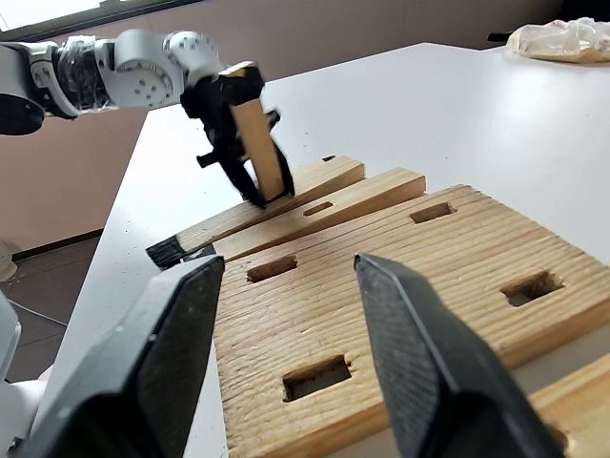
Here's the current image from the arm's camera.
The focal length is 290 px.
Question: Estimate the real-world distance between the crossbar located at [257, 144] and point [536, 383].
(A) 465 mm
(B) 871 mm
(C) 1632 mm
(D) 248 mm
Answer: D

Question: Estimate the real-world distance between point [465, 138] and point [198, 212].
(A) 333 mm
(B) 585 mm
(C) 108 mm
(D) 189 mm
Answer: A

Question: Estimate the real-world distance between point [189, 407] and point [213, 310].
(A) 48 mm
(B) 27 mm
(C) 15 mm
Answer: B

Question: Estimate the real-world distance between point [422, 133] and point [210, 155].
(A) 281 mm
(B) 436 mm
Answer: A

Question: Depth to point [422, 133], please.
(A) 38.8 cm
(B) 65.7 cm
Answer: A

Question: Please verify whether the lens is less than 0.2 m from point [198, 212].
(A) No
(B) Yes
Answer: A

